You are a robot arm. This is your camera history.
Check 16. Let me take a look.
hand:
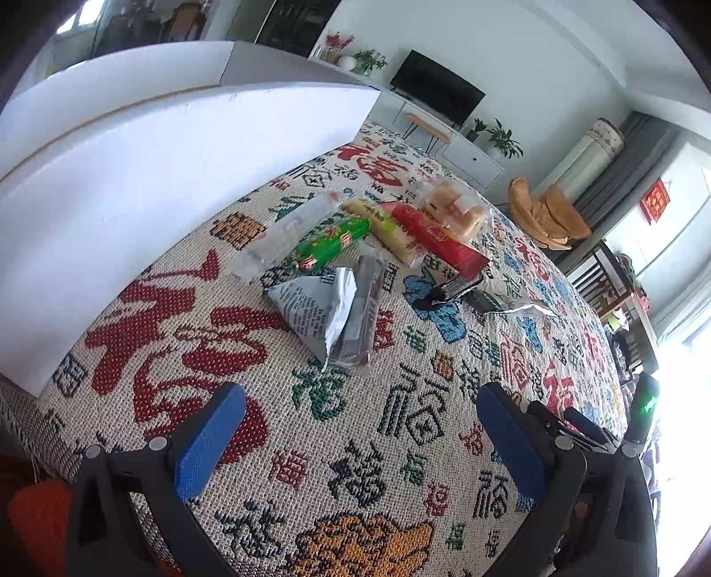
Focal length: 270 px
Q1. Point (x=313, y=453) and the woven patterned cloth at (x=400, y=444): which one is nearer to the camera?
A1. point (x=313, y=453)

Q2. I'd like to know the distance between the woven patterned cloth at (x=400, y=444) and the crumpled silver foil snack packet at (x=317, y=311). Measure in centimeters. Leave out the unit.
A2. 9.6

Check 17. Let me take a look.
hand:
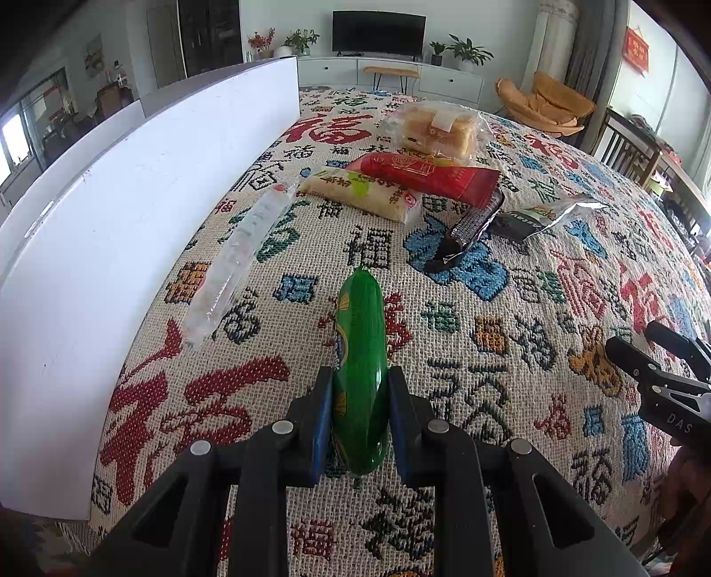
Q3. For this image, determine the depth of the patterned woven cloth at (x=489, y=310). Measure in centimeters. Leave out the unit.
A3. 15.2

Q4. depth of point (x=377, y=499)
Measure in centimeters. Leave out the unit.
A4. 9.7

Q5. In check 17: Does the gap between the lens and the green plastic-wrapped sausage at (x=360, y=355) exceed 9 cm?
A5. yes

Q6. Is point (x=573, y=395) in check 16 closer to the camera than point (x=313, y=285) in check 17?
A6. no

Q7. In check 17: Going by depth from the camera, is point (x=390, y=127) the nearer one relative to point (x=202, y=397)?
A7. no

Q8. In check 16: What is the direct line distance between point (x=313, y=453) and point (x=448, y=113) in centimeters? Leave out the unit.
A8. 296.1

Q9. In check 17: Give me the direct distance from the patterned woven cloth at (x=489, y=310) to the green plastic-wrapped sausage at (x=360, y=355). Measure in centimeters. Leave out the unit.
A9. 9.0

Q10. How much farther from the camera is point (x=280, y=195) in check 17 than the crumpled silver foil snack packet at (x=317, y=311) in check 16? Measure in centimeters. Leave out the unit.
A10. 3.7

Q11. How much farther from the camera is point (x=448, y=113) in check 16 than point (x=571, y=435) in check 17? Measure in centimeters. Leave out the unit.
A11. 201.5

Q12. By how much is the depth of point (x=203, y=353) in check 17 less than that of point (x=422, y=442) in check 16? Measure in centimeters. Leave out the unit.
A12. 3.0

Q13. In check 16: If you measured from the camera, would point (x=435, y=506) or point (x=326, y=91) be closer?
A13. point (x=435, y=506)

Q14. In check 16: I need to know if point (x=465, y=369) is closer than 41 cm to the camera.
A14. yes

